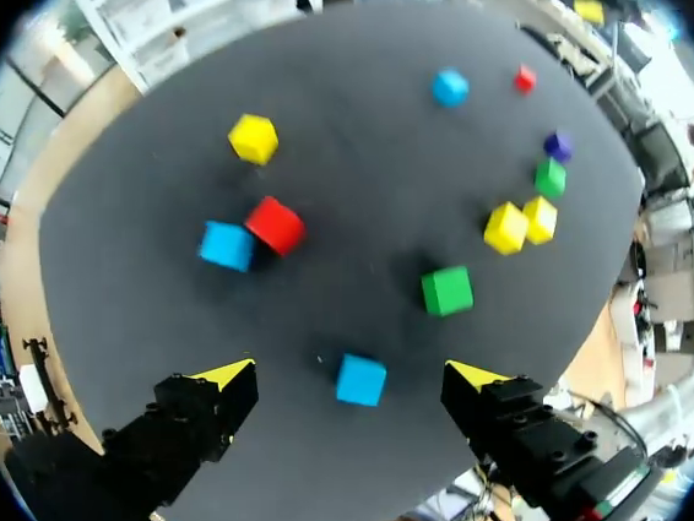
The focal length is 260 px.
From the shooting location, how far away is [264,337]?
198 mm

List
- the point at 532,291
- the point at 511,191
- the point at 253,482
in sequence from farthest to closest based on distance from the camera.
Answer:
the point at 511,191 → the point at 532,291 → the point at 253,482

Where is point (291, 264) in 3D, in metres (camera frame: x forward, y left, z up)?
(0.212, 0.046, -0.003)

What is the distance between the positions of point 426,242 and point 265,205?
139mm

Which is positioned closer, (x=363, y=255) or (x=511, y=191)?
(x=363, y=255)

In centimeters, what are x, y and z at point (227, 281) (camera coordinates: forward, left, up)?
(20.6, 10.3, -1.7)

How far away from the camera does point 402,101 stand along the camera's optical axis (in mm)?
254

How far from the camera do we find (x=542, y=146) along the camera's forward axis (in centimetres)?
25.8

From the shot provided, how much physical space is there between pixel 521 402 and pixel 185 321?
0.244 metres

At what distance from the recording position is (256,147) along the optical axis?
0.205 m

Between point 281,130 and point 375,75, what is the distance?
0.474 ft

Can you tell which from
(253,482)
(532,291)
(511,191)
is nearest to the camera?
(253,482)

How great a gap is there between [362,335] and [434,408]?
97mm

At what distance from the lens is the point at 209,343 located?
19.4 cm

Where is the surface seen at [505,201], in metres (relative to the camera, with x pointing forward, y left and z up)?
(0.234, -0.170, 0.065)

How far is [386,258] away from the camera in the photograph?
0.709ft

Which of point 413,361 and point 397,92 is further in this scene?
point 397,92

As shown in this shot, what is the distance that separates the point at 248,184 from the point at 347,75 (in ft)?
0.612

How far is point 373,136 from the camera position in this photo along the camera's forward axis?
0.241 m

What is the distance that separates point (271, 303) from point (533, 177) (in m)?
0.326

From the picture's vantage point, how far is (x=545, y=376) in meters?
0.200

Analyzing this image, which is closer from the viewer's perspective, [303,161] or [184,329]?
[184,329]

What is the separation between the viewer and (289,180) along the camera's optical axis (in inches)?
8.92
